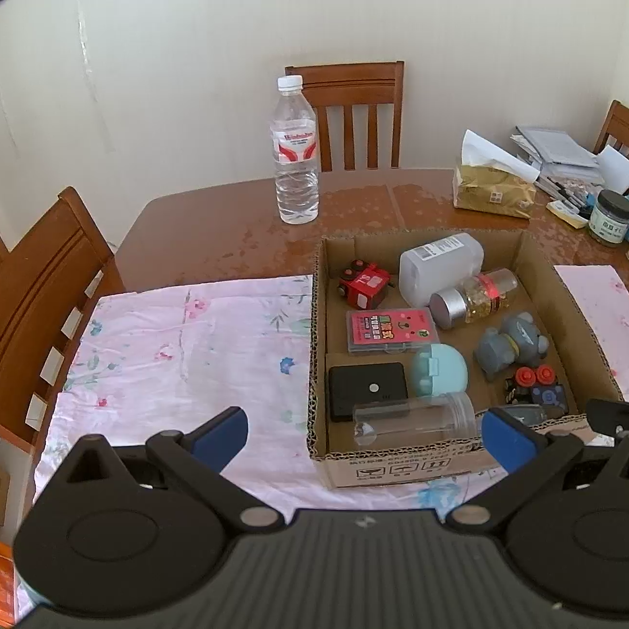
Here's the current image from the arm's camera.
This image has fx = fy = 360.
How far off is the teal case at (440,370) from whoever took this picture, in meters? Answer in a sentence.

The estimated depth of the teal case at (440,370) from the camera is 0.305m.

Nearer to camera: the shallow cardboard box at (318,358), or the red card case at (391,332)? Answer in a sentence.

Comparing how far the shallow cardboard box at (318,358) and the red card case at (391,332) are from the camera, the nearer is the shallow cardboard box.

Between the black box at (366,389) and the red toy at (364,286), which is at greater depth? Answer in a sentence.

For the black box at (366,389) versus the red toy at (364,286), the deeper object is the red toy.

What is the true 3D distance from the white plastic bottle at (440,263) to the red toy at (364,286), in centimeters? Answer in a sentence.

distance from the white plastic bottle at (440,263) to the red toy at (364,286) is roughly 8.0cm

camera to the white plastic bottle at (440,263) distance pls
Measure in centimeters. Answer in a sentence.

Relative to the camera, the white plastic bottle at (440,263) sits at a depth of 34.9cm.

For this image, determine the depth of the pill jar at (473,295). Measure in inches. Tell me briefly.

The pill jar at (473,295) sits 13.5in from the camera.

